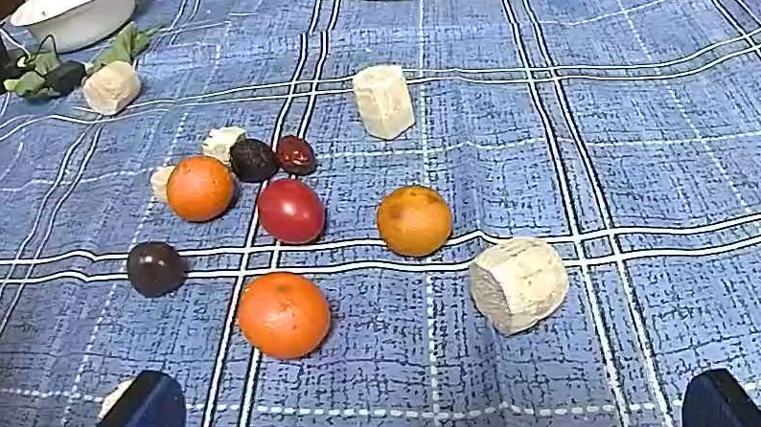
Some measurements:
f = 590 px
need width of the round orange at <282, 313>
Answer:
3.2 centimetres.
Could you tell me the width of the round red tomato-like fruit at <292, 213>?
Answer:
2.9 centimetres.
